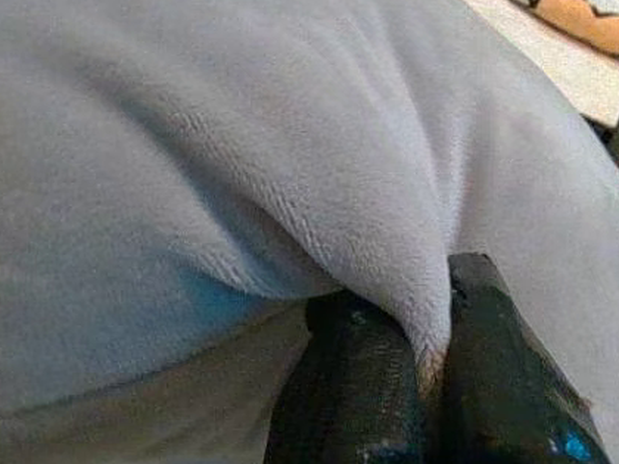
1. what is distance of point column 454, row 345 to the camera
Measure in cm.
7.0 cm
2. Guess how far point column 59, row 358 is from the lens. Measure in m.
0.078 m
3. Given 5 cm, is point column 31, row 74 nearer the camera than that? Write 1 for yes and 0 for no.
0
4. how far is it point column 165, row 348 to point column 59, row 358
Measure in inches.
0.5 in
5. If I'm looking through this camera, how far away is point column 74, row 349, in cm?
7.8 cm
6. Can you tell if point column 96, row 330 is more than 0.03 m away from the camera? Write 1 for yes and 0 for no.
1
